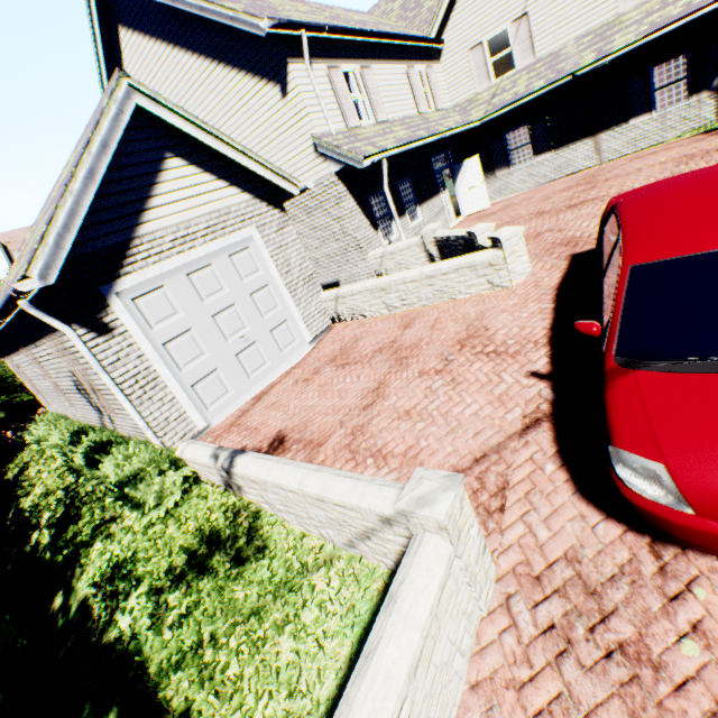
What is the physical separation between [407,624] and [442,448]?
2.43m

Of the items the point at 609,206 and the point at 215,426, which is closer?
the point at 609,206

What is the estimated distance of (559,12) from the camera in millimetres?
13008

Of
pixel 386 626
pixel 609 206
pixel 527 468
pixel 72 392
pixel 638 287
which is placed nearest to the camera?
pixel 386 626

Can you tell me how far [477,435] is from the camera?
182 inches

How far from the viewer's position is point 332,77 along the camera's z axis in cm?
1018

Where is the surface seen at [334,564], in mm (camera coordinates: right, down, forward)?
(-288, 2455, 4281)

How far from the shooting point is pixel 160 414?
642 centimetres

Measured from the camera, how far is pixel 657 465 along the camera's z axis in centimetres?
268

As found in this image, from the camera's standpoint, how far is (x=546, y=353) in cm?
513

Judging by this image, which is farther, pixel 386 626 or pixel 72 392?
pixel 72 392

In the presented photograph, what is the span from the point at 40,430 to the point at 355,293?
1012 cm

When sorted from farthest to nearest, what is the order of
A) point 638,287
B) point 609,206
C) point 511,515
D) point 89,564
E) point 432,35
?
point 432,35 > point 89,564 > point 609,206 > point 511,515 > point 638,287

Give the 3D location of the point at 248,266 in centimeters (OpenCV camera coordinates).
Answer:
(-246, -206, 800)

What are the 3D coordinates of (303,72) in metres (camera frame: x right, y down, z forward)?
(-1.47, -7.59, 9.51)

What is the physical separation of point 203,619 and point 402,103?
15.7 metres

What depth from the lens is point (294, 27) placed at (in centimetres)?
882

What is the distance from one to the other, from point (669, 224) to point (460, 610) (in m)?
4.08

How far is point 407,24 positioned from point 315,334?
1747 cm

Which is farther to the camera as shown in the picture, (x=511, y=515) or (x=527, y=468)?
(x=527, y=468)

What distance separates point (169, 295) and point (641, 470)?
7227mm

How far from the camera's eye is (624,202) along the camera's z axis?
14.1ft

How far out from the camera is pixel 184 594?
15.3 ft
